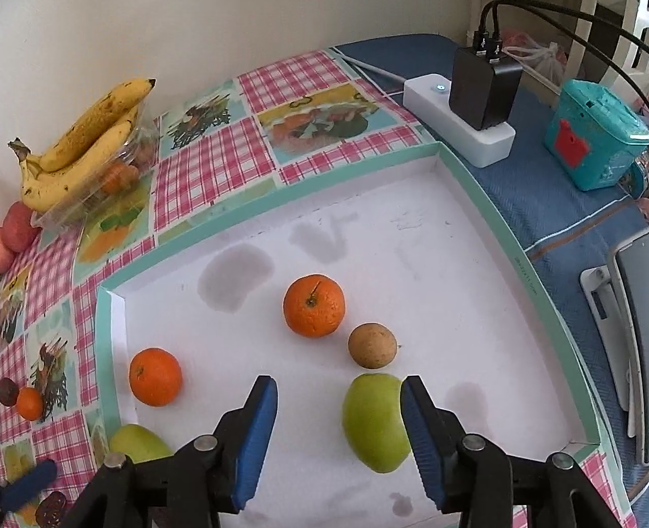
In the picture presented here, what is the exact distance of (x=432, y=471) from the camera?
6.7 cm

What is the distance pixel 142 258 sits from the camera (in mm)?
213

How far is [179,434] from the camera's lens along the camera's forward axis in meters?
0.175

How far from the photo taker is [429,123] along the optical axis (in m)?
0.270

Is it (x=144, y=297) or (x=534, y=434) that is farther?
(x=144, y=297)

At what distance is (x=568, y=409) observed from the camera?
13.4 centimetres

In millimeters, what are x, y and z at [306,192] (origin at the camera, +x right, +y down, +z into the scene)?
(-13, -51, 220)

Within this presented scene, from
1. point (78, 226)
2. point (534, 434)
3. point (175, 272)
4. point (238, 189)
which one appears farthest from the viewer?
point (78, 226)

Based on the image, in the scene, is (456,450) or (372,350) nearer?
(456,450)

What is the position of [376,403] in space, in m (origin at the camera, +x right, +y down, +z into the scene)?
(0.025, 0.066, 0.137)

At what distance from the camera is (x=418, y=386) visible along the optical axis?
98 mm

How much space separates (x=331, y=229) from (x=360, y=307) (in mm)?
62

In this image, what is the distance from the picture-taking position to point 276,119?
0.313m

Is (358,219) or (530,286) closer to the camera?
(530,286)

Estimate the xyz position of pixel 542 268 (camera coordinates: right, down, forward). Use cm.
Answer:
(15.8, -0.2, 18.9)

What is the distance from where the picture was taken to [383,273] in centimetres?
20.3

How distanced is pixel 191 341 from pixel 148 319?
5.1 centimetres

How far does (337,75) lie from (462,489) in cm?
40.8

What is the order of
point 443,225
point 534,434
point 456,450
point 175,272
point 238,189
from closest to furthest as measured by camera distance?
1. point 456,450
2. point 534,434
3. point 443,225
4. point 175,272
5. point 238,189

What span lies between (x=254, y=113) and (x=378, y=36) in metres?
0.255

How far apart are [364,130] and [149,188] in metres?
0.229

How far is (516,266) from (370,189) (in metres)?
0.120

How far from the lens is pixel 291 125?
296 mm
